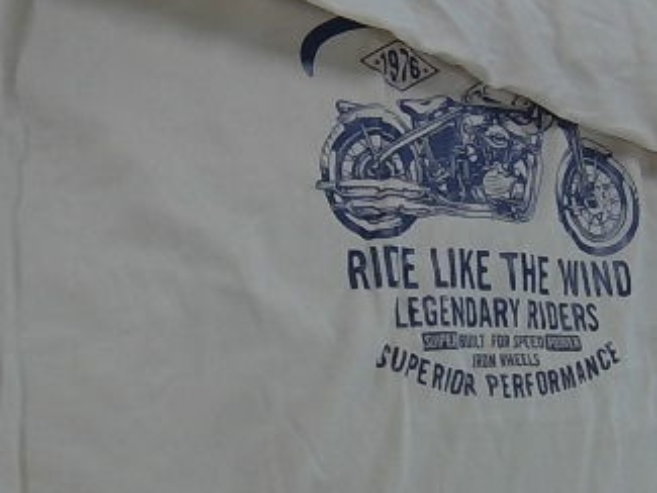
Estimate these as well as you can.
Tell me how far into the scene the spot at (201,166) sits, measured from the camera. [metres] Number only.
0.34
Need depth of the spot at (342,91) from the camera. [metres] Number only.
0.38
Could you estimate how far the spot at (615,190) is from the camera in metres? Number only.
0.45
